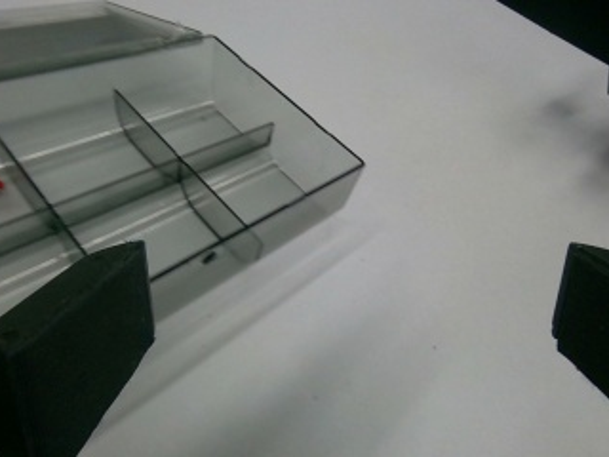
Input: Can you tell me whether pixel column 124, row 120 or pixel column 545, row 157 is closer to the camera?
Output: pixel column 124, row 120
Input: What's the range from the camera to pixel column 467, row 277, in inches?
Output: 8.9
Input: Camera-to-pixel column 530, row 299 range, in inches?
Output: 9.0
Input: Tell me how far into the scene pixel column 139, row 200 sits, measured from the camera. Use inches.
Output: 7.9
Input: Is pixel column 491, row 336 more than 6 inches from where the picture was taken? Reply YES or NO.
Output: YES
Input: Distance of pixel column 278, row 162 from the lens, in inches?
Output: 9.4
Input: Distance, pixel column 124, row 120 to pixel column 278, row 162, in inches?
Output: 3.4
